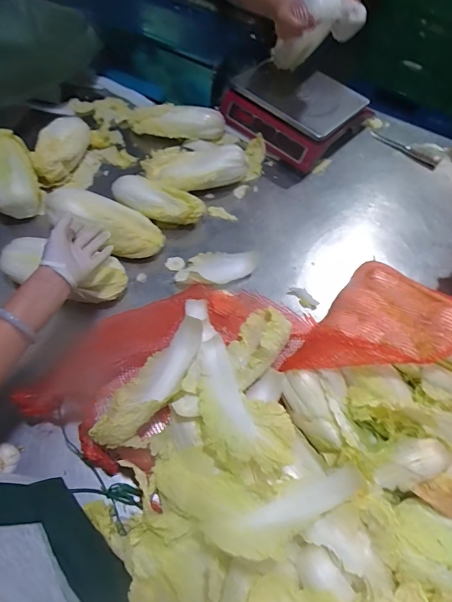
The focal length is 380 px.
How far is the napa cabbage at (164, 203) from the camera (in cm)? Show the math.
Opposite edges: (112, 184), (202, 216)
Actual size across the line of sight ≈ 20.7 cm
Size in the image = √((202 − 112)² + (216 − 184)²) = 96 px
Distance from the camera = focal length × actual size ÷ size in the image = 380 × 20.7 ÷ 96 = 81.9 cm
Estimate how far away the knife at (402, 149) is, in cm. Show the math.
Opposite edges: (372, 131), (437, 166)
Actual size across the line of sight ≈ 19.9 cm
Size in the image = √((437 − 372)² + (166 − 131)²) = 74 px
Distance from the camera = focal length × actual size ÷ size in the image = 380 × 19.9 ÷ 74 = 102.2 cm
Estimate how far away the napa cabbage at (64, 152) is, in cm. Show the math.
Opposite edges: (74, 116), (46, 188)
Actual size across the line of sight ≈ 17.7 cm
Size in the image = √((74 − 46)² + (188 − 116)²) = 77 px
Distance from the camera = focal length × actual size ÷ size in the image = 380 × 17.7 ÷ 77 = 87.4 cm
